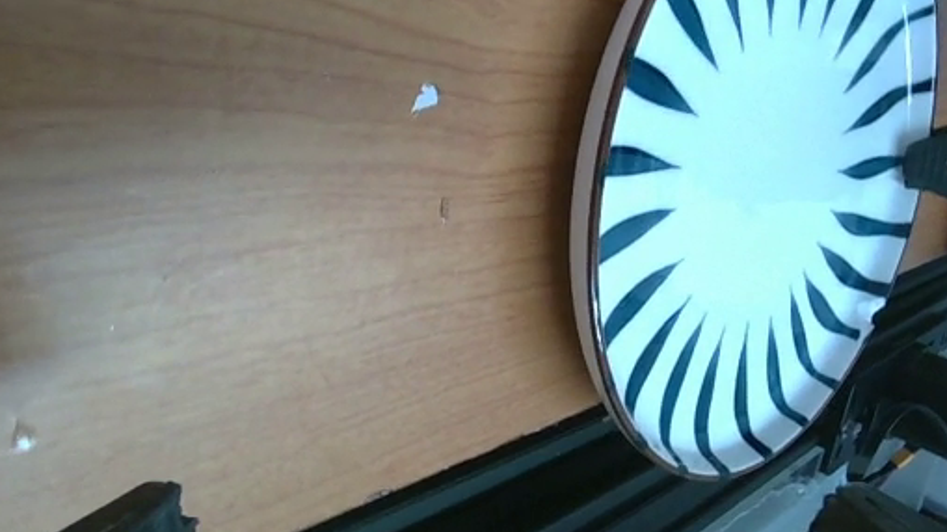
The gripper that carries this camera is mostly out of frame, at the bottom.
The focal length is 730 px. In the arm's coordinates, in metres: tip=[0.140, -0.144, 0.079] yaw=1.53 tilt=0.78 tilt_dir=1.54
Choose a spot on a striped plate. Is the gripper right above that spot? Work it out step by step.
Striped plate: pixel (743, 214)
Where the gripper would land: (251, 341)
Offset right in the image ≈ 0.176 m
Offset up in the image ≈ -0.019 m (measured parallel to the ground, though from here the point appears above the landing spot)
Image right, in the arm's axes = (cos(yaw), sin(yaw)) = (cos(1.53), sin(1.53)) = (0.041, 0.999)
Image up, in the arm's axes = (-sin(yaw), cos(yaw)) = (-0.999, 0.041)
Move = offset right · image right + offset up · image up = 0.176 · (0.041, 0.999) + (-0.019) · (-0.999, 0.041) = (0.026, 0.175) m
Target = tip + move = (0.140, -0.144) + (0.026, 0.175) = (0.166, 0.031) m
Distance to move = √(0.026² + 0.175²) = 0.177 m
Lined up (within 0.02 m)? 0.177 ≥ 0.02, so no
